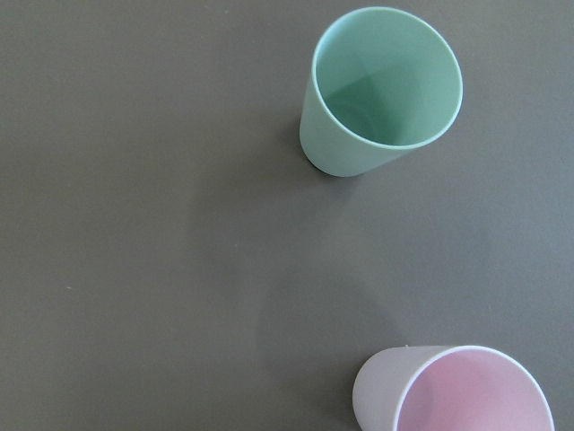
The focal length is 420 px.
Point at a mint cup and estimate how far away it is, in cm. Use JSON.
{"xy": [383, 94], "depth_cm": 26.2}
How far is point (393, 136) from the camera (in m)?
0.27
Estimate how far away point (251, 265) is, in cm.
25.5
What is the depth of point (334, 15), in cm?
29.9
